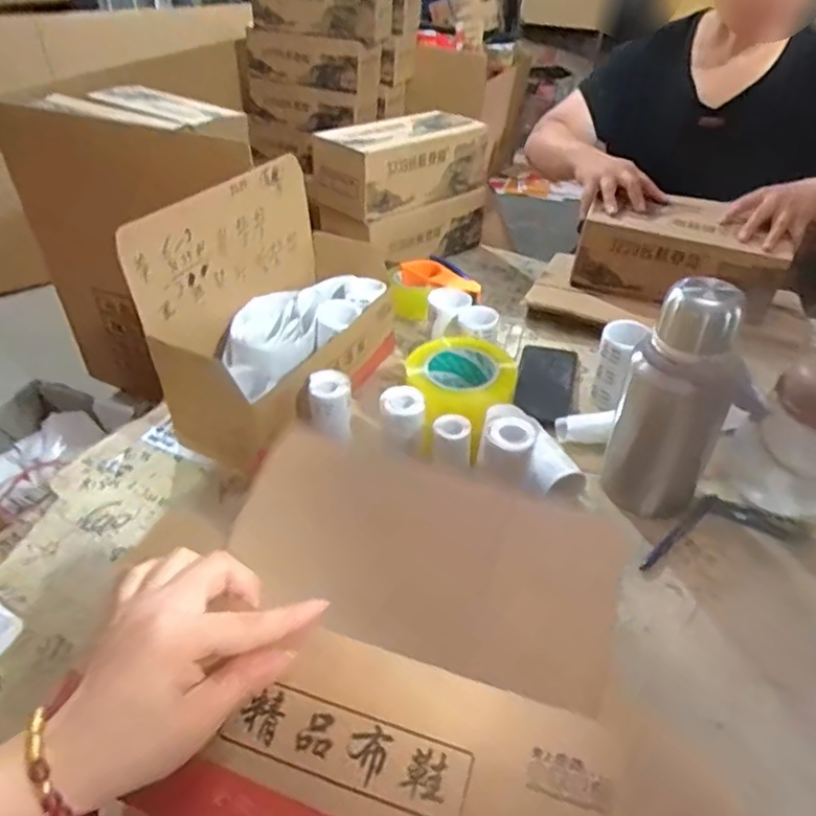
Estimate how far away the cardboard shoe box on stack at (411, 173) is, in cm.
105.7
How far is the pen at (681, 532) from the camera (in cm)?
62.0
